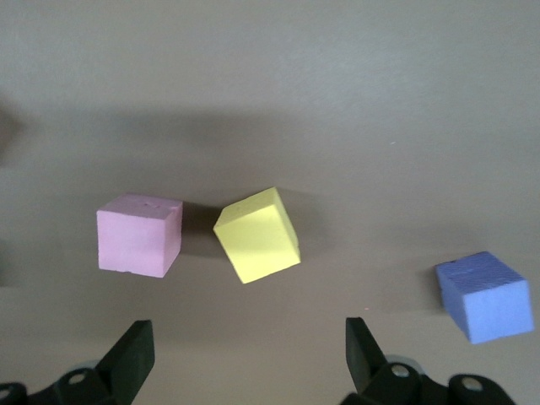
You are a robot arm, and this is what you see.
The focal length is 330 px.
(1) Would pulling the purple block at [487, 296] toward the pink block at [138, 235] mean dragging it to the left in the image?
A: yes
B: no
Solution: A: yes
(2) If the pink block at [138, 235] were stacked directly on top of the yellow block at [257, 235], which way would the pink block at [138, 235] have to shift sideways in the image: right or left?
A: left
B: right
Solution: B: right
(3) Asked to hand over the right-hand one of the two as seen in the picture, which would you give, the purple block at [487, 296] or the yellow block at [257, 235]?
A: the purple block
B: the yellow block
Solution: A: the purple block
